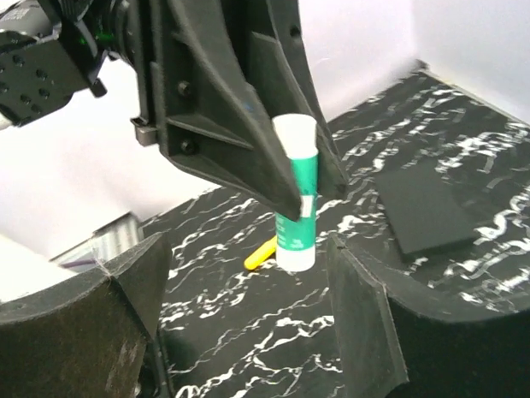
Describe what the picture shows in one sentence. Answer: A black robotic gripper holds a green and white tube above a black, white-veined marble-patterned surface, with a yellow object and a dark flat block on it.
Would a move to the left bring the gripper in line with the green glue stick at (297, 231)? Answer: No
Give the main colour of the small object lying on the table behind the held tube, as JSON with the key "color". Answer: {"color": "yellow"}
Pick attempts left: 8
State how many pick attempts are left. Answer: 8 pick attempts
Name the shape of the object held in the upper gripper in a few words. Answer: A small cylinder
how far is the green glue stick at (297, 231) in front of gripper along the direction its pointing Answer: Roughly 1.6 centimetres
